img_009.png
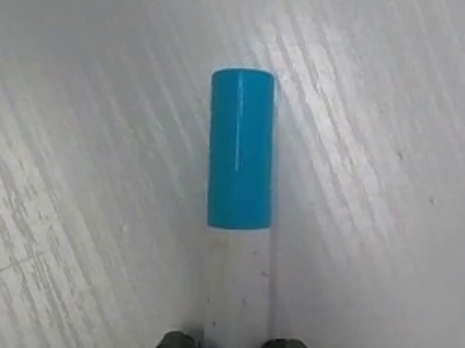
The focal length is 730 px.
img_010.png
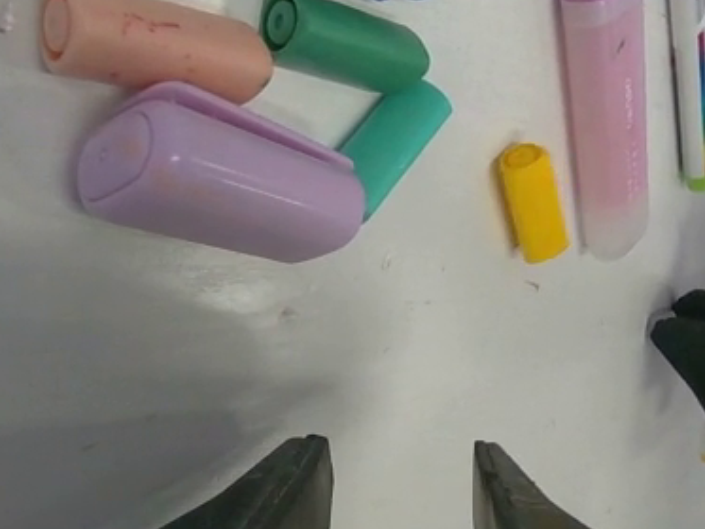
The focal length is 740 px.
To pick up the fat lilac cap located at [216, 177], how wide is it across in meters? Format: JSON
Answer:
{"value_m": 0.021}
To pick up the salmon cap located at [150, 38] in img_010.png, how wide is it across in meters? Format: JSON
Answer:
{"value_m": 0.012}
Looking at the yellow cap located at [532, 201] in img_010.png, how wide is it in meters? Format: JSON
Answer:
{"value_m": 0.013}
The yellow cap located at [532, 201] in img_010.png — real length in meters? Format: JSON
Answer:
{"value_m": 0.032}
